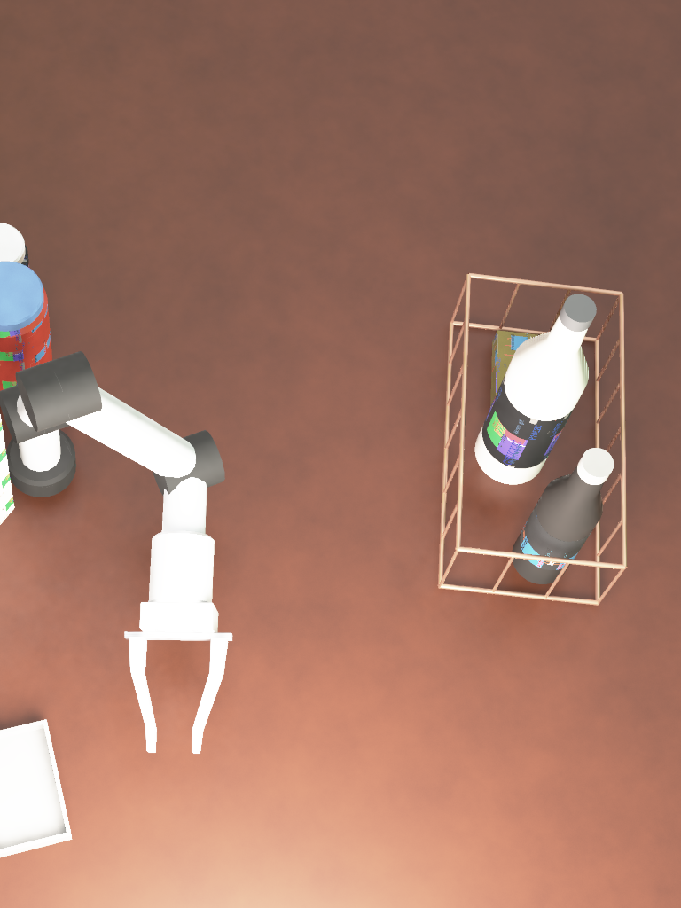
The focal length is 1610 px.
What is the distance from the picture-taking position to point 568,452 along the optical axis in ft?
5.707

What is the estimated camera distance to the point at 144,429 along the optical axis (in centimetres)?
143.6

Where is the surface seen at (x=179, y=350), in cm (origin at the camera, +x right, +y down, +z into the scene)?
(-17.3, -11.1, 173.7)

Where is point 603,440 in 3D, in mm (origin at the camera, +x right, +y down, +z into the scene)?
(285, -15, 1751)

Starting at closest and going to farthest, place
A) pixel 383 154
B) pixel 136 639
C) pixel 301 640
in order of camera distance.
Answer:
pixel 136 639, pixel 301 640, pixel 383 154

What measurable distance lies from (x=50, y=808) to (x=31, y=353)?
44.6 centimetres

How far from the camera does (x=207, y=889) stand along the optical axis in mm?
1494

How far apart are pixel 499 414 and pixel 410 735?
0.330 meters

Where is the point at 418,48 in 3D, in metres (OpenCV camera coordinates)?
(0.095, -0.492, 1.957)

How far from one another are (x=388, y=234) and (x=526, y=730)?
588 mm

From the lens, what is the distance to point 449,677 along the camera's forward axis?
5.289ft

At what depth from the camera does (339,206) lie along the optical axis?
1843 millimetres

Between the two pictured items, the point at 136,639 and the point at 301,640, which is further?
the point at 301,640

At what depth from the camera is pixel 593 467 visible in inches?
57.95

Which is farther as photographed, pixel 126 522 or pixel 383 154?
pixel 383 154

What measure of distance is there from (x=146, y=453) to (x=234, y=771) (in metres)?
0.327

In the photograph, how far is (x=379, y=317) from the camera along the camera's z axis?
1785 millimetres

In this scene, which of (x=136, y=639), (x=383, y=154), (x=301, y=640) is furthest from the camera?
(x=383, y=154)

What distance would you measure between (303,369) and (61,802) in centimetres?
53.0

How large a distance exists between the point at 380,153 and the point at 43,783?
82.1 cm

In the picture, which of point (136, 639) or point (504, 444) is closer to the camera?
point (136, 639)

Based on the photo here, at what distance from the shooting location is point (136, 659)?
1.475m

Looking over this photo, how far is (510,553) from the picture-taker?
5.129 ft
